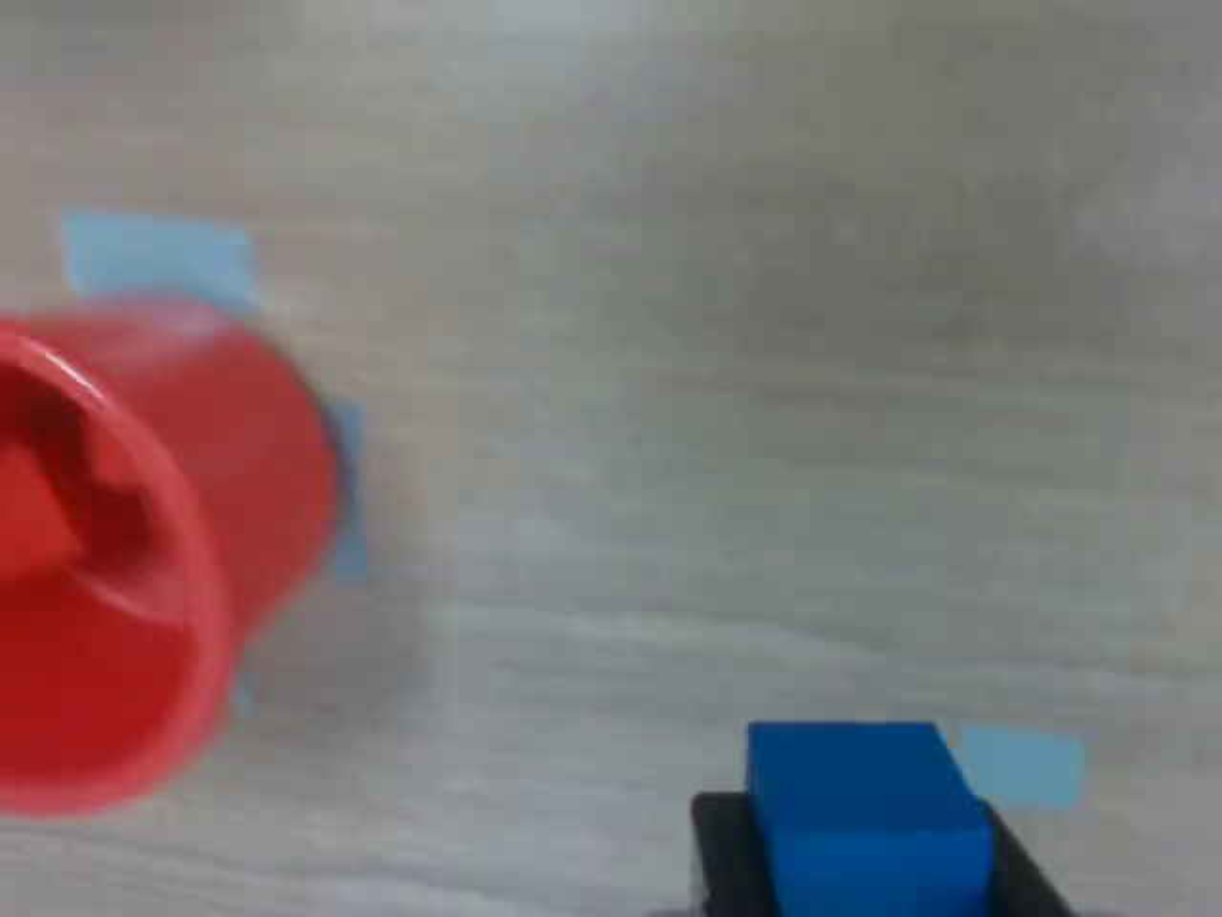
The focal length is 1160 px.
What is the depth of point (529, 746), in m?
0.286
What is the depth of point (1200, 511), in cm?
24.3
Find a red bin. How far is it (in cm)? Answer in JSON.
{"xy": [167, 457], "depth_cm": 20.0}
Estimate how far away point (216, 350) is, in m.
0.245
